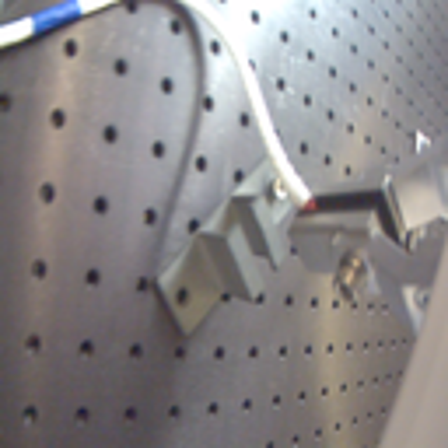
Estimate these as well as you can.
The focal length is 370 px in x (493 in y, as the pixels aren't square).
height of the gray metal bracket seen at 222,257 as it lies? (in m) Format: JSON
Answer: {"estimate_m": 0.029}
